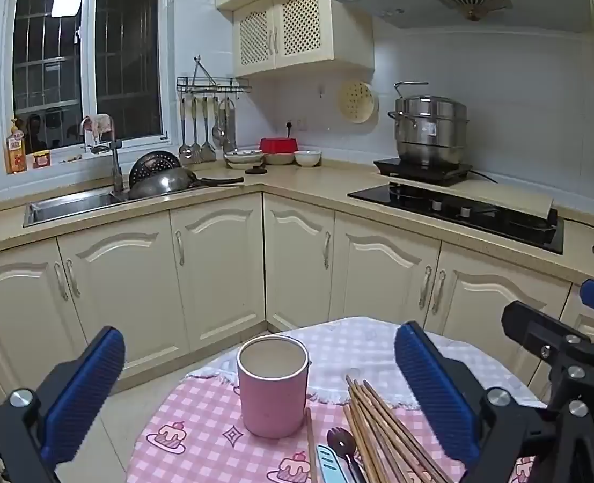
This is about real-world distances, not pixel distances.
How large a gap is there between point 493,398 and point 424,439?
366 mm

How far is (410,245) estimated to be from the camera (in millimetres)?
959

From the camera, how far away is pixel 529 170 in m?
1.083

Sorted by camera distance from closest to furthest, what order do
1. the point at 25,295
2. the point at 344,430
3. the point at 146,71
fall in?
the point at 344,430
the point at 25,295
the point at 146,71

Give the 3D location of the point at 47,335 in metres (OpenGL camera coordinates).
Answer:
(-0.883, -0.351, -0.902)

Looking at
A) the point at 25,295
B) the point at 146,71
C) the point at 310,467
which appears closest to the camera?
the point at 310,467

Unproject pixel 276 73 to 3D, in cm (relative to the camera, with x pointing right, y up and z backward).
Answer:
(-9.4, 93.1, -167.0)

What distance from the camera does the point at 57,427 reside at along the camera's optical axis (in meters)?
0.057

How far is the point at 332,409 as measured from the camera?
408mm

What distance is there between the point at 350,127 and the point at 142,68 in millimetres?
1179

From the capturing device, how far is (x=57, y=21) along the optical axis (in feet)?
3.448

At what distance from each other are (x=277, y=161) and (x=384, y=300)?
1102 mm

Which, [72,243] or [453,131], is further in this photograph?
[453,131]

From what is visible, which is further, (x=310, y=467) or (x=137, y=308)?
(x=137, y=308)

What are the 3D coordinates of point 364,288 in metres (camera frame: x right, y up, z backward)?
(0.237, -0.164, -1.138)

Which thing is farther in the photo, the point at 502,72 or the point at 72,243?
the point at 502,72

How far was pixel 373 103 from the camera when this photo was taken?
4.903 feet

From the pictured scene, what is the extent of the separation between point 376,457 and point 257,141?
194.7 cm

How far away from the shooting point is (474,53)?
1.087 metres

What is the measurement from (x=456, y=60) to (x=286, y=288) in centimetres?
128.1

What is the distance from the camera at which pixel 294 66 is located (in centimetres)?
146.7

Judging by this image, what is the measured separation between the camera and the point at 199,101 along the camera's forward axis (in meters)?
1.673

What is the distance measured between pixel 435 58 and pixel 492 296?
1053mm
